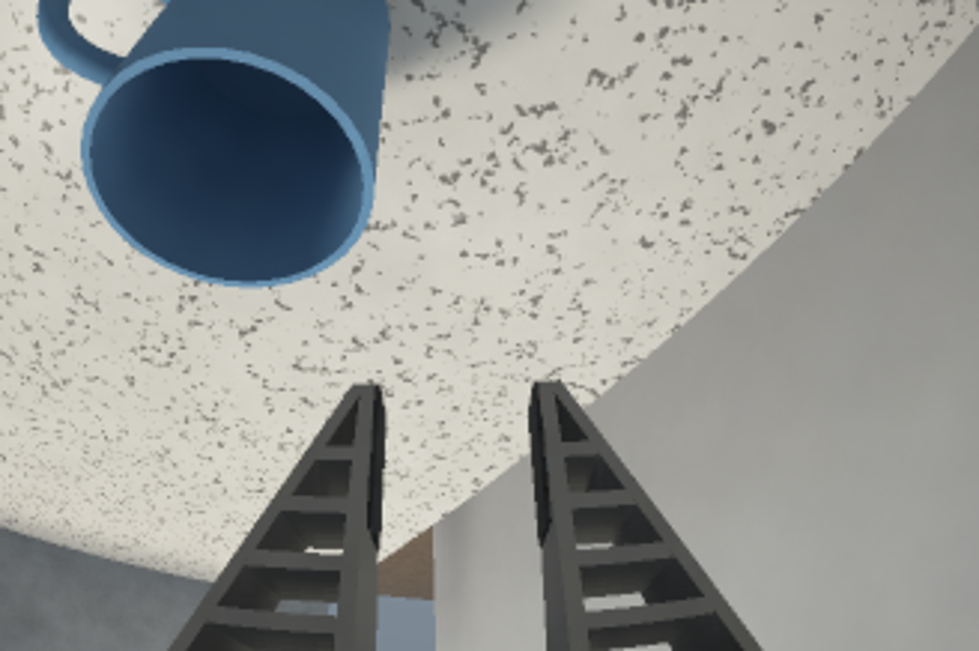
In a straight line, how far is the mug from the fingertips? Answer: 16.7 cm
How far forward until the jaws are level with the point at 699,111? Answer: 16.7 cm
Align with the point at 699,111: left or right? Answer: Right
